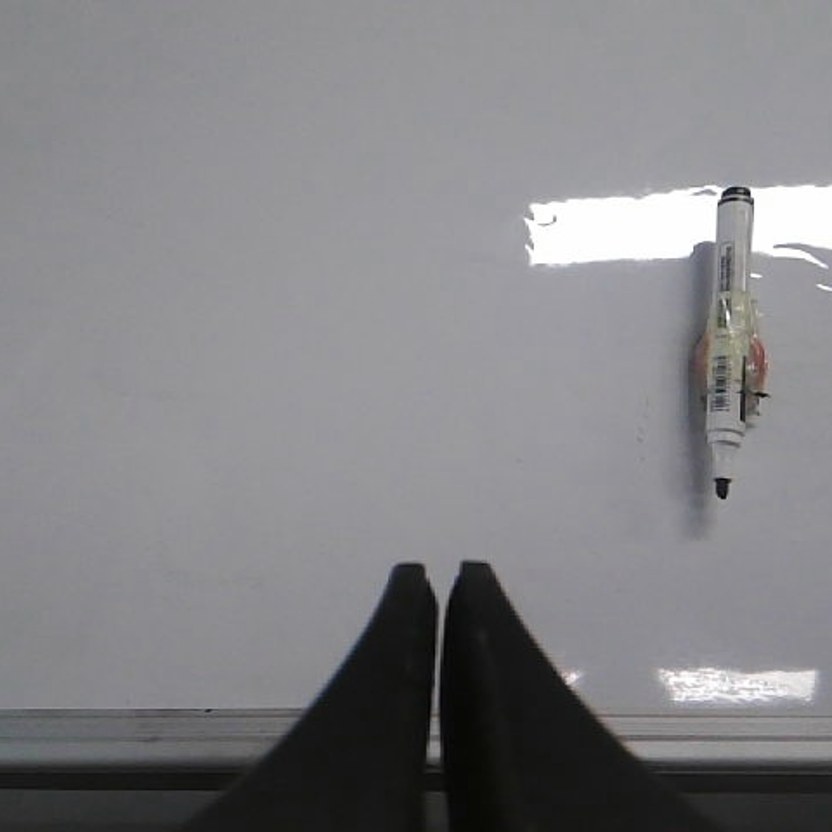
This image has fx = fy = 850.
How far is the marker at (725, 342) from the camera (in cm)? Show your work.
True size ~ 2.3 cm
Edge pixels: (706, 343), (759, 342)
Apparent size = sqrt((759 - 706)**2 + (343 - 342)**2) = 53 px
Distance from the camera = focal length * true size / apparent size = 850 * 2.3 / 53 = 36.9 cm
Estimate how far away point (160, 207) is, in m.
0.396
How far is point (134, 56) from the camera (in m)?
0.426
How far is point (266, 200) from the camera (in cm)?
39.8
